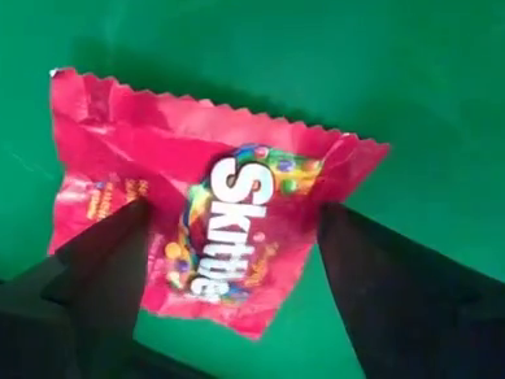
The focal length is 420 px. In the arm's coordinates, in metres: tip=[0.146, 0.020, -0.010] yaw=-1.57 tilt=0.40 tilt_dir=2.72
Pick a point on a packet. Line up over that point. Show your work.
Packet: at (235, 171)
Going straight down, the gripper lands at: (241, 222)
Gap right in the picture ≈ -0.002 m
Gap up in the picture ≈ 0.021 m
Picture right, in the arm's axes = (cos(yaw), sin(yaw)) = (cos(-1.57), sin(-1.57)) = (0.001, -1.000)
Picture up, in the arm's axes = (-sin(yaw), cos(yaw)) = (1.000, 0.001)
Move = gap right × picture right + gap up × picture up = -0.002 × (0.001, -1.000) + 0.021 × (1.000, 0.001) = (0.021, 0.002) m
Target = tip + move = (0.146, 0.020) + (0.021, 0.002) = (0.167, 0.022) m
Distance to move = √(0.021² + 0.002²) = 0.021 m
Lined up before the move (within 0.02 m)? 0.021 ≥ 0.02, so no
